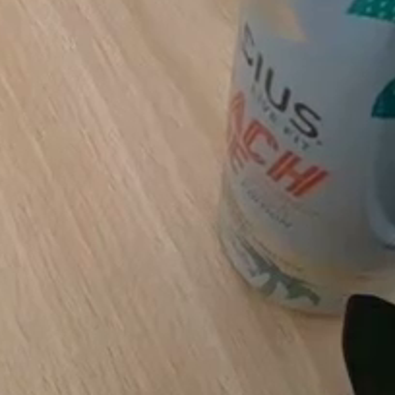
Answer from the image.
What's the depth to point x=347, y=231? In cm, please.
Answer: around 12cm
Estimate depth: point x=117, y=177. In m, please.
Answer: around 0.20m
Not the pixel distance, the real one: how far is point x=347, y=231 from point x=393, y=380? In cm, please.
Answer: around 3cm
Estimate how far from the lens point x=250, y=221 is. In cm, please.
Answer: around 15cm
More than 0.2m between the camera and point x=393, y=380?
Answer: no
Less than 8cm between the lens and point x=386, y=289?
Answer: no
